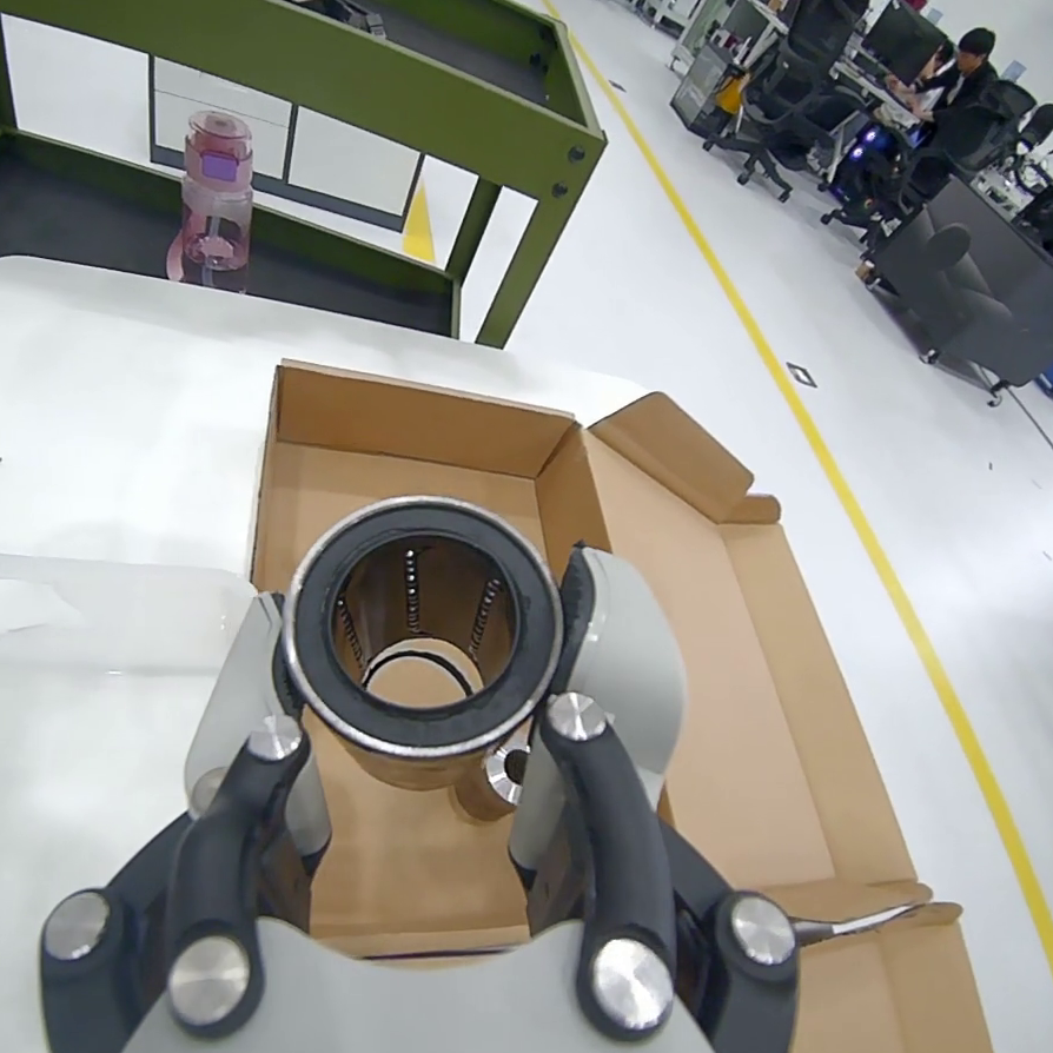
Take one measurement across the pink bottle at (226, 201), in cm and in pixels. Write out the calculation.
True size ~ 7.3 cm
Endpoints: (183, 196), (252, 204)
Apparent size = sqrt((252 - 183)**2 + (204 - 196)**2) = 69 px
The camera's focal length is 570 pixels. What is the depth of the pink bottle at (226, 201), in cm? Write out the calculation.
Depth = focal length * true size / apparent size = 570 * 7.3 / 69 = 60.3 cm
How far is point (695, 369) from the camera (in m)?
1.854
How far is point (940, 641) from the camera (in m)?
1.581
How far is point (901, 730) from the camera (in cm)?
133.6
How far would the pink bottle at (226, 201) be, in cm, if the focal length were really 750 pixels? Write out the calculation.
Depth = focal length * true size / apparent size = 750 * 7.3 / 69 = 79.3 cm
